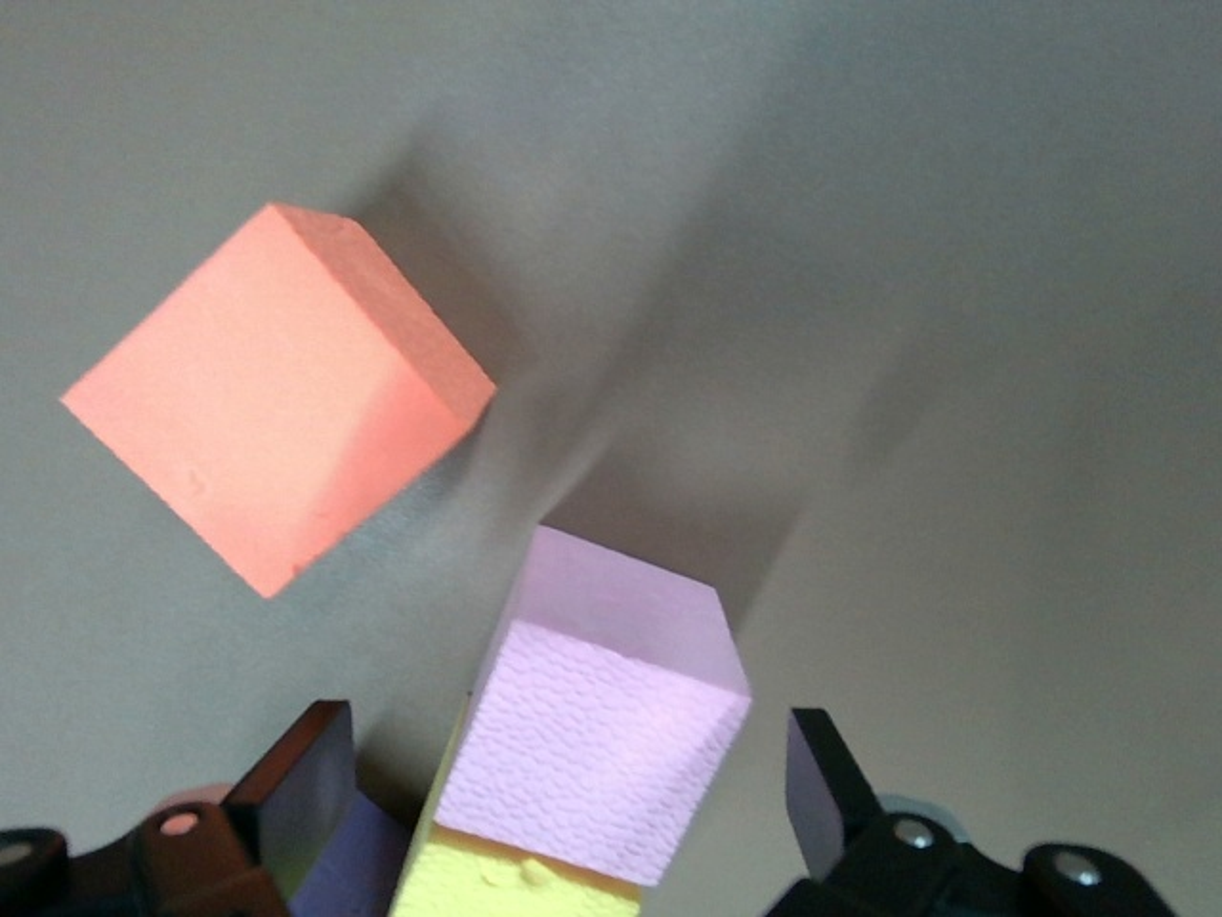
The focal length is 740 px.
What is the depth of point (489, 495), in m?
0.22
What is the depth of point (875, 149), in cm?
19.8
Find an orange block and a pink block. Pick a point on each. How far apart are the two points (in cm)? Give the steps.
Orange block: pixel (294, 383), depth: about 15.2 cm
Pink block: pixel (613, 696), depth: about 17.0 cm
Gap across the image: about 9.6 cm
Depth gap = 17.0 - 15.2 = 1.8 cm
Straight-line distance = sqrt(gap across the image^2 + depth gap^2) = sqrt(9.6^2 + 1.8^2) = 9.8 cm
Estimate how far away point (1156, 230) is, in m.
0.21
